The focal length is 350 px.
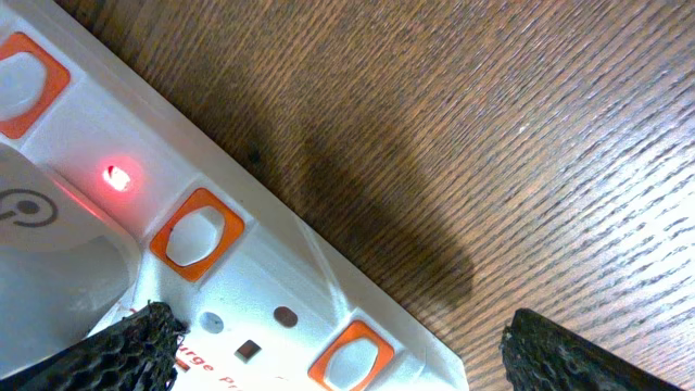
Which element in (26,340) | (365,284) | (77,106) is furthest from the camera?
(365,284)

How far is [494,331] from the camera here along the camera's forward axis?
0.115 metres

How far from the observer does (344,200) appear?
10.5 cm

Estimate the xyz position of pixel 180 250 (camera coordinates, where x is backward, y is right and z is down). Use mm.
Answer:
(-89, -41, 14)

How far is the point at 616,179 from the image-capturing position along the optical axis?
0.093 metres

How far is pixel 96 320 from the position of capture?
2.86 inches

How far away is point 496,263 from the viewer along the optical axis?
106 millimetres

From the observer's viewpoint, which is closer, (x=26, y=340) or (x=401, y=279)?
(x=26, y=340)

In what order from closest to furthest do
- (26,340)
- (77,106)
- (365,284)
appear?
(26,340) → (77,106) → (365,284)

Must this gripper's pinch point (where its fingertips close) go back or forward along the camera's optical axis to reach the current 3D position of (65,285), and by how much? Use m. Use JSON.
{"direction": "back", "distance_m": 0.030}

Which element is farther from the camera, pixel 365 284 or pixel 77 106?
pixel 365 284

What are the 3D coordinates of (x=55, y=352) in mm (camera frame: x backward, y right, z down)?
(-66, -55, 30)

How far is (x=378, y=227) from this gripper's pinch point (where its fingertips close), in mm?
29

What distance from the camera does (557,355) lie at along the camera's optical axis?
0.242ft

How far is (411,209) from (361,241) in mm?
19

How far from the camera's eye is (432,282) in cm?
11.1

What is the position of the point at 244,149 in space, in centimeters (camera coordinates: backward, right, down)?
(-10.3, -2.9, -1.3)

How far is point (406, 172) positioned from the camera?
3.92 inches

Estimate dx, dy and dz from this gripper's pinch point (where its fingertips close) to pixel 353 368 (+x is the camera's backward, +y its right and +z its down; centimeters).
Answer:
(-0.2, 0.3, 1.3)

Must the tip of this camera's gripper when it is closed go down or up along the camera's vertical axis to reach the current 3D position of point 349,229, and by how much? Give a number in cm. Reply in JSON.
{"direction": "up", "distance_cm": 2.4}

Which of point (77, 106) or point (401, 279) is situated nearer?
point (77, 106)

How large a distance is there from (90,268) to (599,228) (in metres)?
0.125

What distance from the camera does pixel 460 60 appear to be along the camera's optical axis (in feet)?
0.288

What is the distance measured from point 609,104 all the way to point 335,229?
0.079 metres

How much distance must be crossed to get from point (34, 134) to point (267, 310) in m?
0.071

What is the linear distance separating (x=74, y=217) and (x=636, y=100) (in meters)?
0.130
